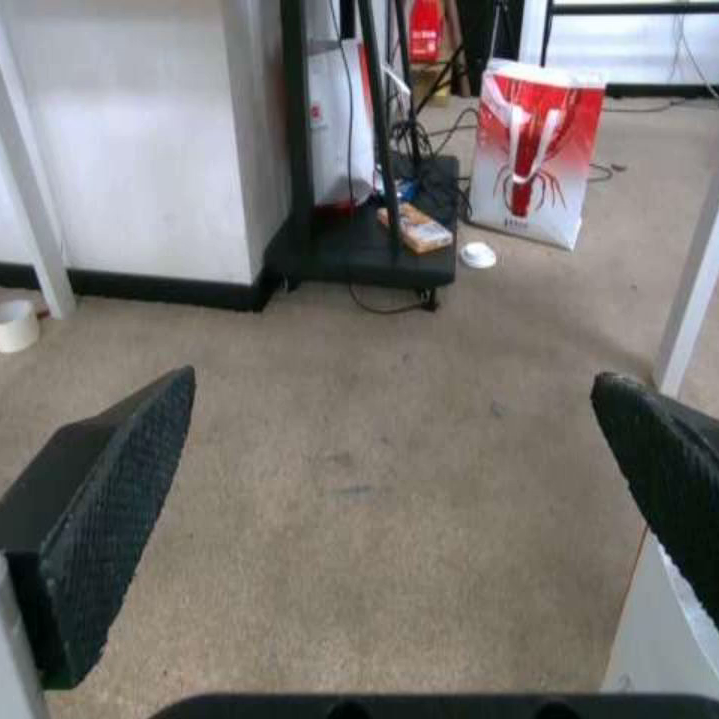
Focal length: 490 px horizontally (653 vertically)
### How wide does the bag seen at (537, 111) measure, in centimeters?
My estimate is 27.4 cm.

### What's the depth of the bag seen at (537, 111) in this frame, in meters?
The bag seen at (537, 111) sits about 1.167 m away.

